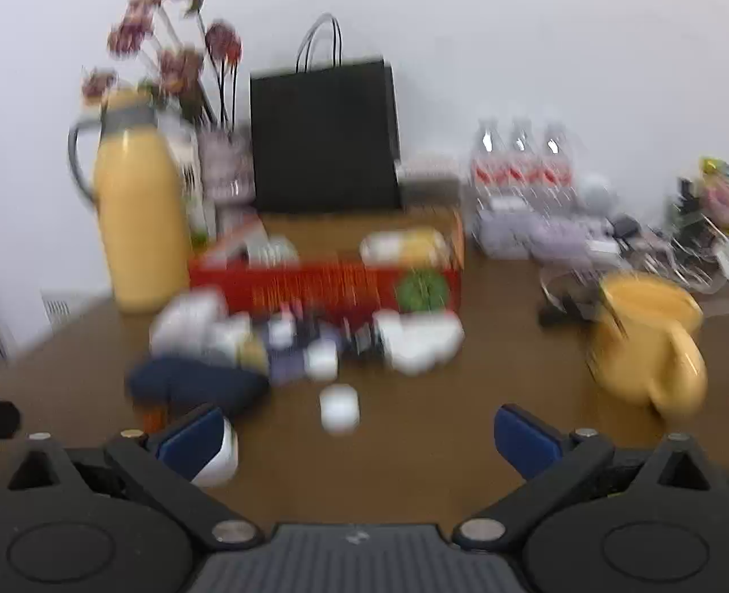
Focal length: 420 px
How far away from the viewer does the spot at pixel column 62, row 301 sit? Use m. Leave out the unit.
1.14
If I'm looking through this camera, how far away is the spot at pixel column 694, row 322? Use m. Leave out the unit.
0.27
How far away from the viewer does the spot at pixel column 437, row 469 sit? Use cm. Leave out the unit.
27
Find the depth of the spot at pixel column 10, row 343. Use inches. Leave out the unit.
53
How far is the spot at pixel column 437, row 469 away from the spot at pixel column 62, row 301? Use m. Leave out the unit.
1.36
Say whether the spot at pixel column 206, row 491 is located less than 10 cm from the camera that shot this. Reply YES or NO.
NO.
